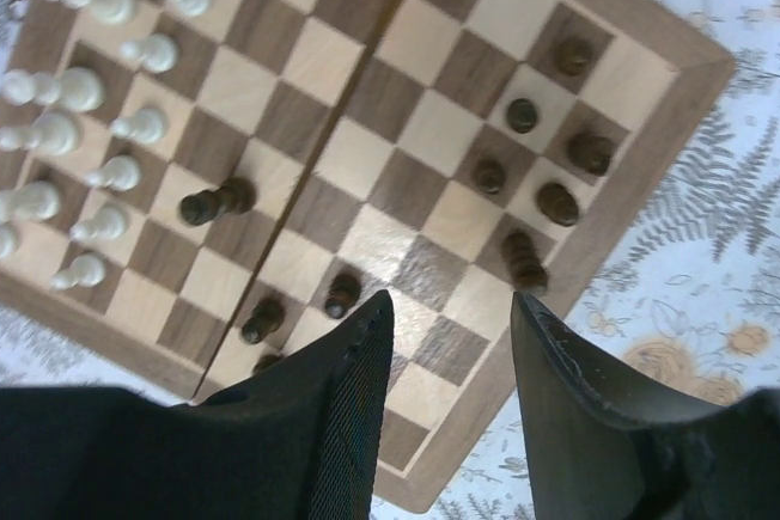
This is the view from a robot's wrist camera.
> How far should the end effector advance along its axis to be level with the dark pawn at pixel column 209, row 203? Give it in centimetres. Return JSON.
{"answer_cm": 6.2}
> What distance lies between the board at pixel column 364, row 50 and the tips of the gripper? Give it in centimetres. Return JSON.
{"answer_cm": 13.7}
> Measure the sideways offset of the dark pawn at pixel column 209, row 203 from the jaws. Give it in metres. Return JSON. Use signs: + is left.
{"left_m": 0.098}
